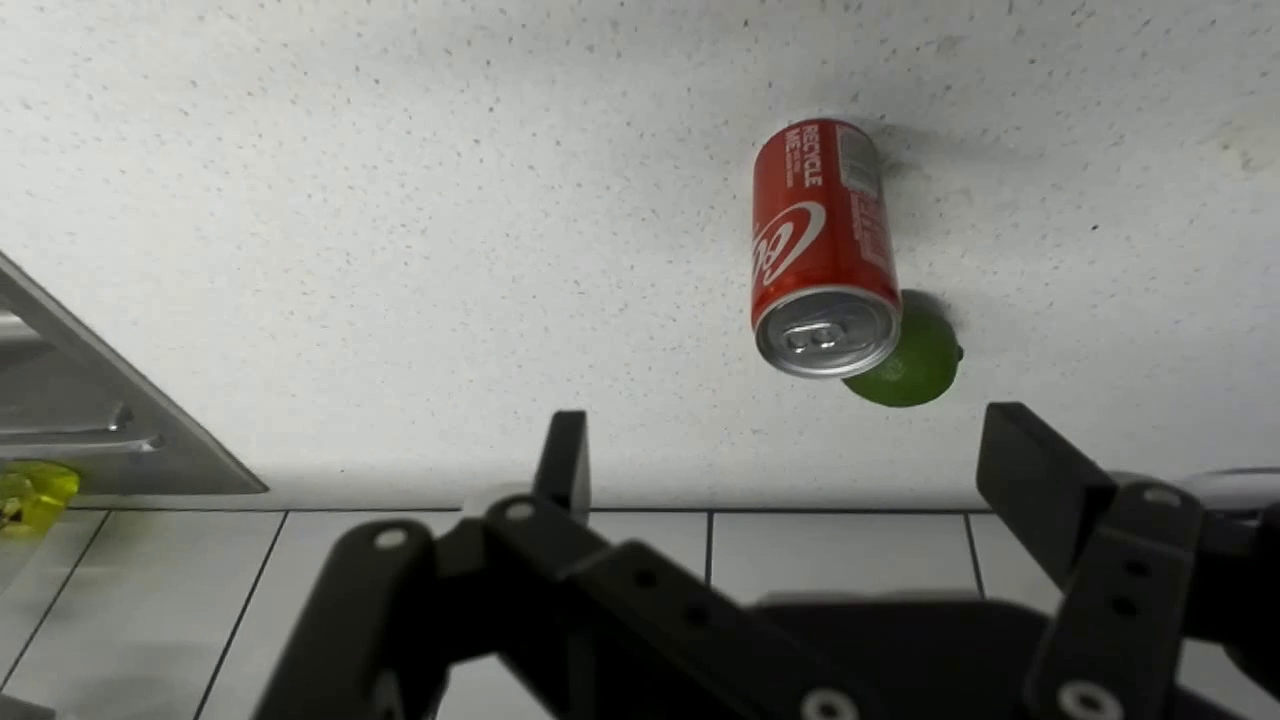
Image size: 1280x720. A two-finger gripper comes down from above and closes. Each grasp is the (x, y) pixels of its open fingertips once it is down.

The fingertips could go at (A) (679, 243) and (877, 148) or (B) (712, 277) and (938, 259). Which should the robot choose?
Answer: B

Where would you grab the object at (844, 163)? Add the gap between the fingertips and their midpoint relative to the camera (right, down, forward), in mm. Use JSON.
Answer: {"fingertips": [[728, 287], [923, 267]], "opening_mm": 76, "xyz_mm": [72, -34, 295]}

